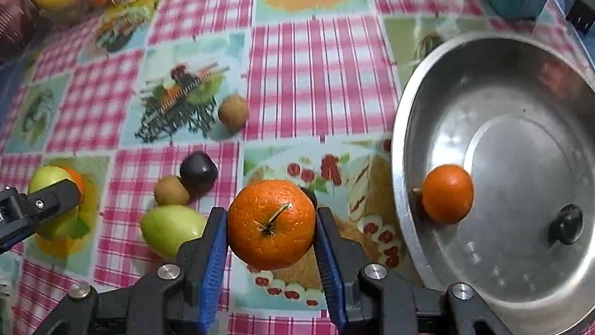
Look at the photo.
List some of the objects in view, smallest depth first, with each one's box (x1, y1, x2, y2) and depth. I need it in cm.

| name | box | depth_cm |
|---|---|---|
| green fruit | [140, 205, 207, 259] | 16.6 |
| small brown longan | [154, 175, 190, 206] | 19.2 |
| small brown longan | [218, 94, 250, 132] | 21.0 |

